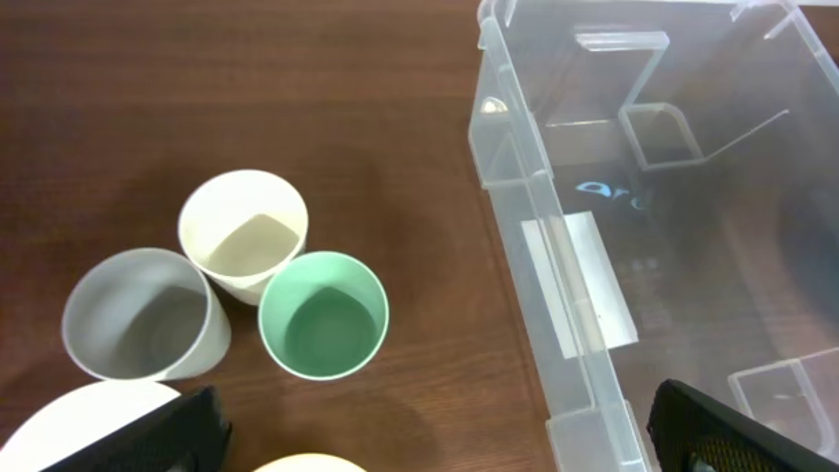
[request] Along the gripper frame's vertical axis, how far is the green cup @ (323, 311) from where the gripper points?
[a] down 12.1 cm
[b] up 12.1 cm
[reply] [a]
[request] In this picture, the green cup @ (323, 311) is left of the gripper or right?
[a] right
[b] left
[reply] [b]
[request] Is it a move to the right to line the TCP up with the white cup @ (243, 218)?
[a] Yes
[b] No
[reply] [b]
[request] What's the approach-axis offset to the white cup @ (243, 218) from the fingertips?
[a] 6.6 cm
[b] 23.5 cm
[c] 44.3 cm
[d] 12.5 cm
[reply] [b]
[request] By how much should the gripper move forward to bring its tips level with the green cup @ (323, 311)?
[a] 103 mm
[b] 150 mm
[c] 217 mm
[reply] [c]
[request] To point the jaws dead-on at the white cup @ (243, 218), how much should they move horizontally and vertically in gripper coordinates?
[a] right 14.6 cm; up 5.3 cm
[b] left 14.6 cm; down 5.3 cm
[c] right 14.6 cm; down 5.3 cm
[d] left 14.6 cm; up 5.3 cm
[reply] [b]
